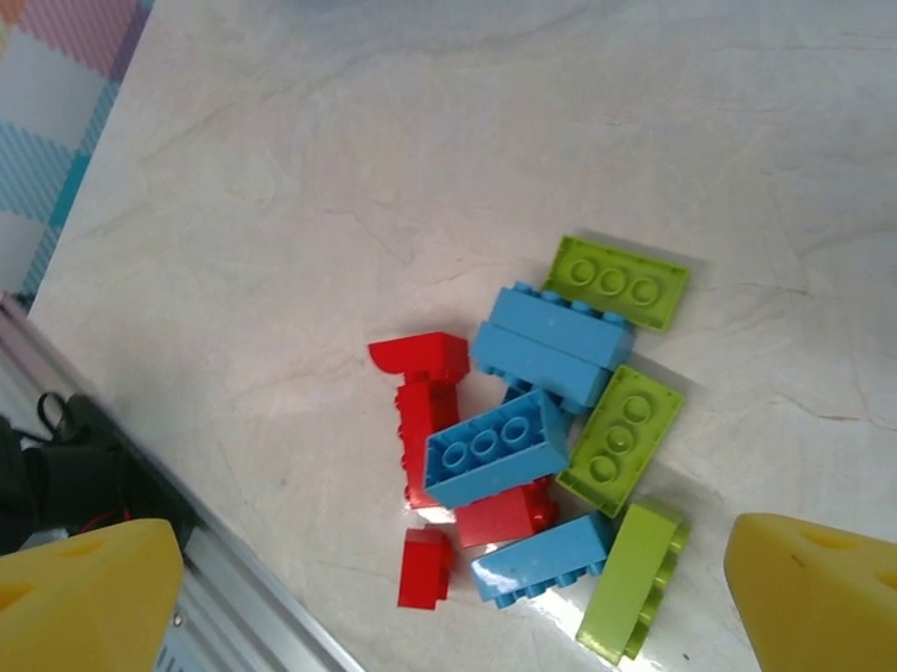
Which way should the camera turn, left or right, for the lime green lego near x=618, y=280 to leave the frame before whatever is at the centre of the current view does?
Answer:
Left.
Trading the positions of the red lego near x=428, y=559 and the lime green lego near x=618, y=280, which of them, the lime green lego near x=618, y=280 or the red lego near x=428, y=559, moves to the left?
Answer:
The lime green lego.
In a y-up frame laid over the photo, is the y component of the offset vector from the red lego near x=428, y=559 toward the lime green lego near x=618, y=280 negative or positive?
Answer:
Positive.
